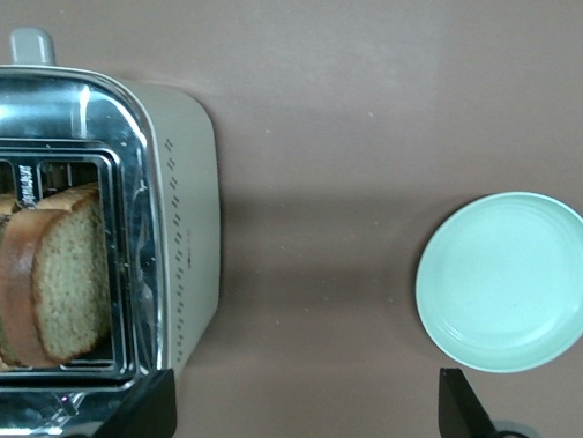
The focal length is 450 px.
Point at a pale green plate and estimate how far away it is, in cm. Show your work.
Pixel: (509, 279)
Endpoints: (509, 193), (509, 371)
Size in the image = 371 - 193 = 178 px
Real size ≈ 19.8 cm
Distance = focal length * real size / size in the image = 450 * 19.8 / 178 = 50.1 cm
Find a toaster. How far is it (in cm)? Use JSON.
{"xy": [50, 128], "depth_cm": 26.7}
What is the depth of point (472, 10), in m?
0.437
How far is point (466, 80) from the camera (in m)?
0.449
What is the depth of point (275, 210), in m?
0.467
